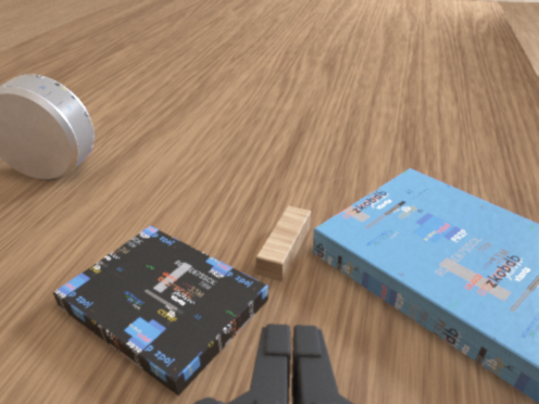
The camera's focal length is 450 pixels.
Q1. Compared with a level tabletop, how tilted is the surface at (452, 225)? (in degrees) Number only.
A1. 0

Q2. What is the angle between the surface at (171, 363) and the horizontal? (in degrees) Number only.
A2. 0

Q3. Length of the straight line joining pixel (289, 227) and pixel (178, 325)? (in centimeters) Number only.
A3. 10

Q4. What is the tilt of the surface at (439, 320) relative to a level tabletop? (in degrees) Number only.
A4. 90

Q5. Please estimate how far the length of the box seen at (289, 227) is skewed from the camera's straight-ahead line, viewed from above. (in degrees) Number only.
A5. 22

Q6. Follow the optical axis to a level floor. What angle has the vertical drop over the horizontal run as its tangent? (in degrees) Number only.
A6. 35

